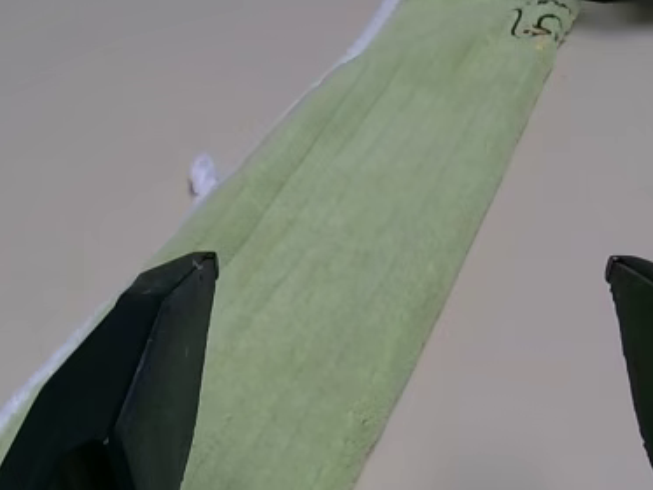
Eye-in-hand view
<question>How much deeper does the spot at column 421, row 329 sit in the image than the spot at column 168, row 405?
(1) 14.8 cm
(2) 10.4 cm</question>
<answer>1</answer>
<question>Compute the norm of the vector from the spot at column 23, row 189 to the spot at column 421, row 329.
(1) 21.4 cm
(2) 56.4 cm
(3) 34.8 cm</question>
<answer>1</answer>
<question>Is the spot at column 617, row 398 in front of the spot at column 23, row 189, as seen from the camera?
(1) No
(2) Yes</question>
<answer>2</answer>
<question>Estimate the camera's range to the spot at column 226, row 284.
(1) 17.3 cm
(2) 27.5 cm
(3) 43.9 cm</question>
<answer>2</answer>
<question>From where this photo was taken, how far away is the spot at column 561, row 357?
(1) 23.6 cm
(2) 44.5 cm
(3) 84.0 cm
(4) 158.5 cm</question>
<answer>1</answer>
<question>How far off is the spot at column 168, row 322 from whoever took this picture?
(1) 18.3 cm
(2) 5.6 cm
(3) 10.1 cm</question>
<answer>3</answer>
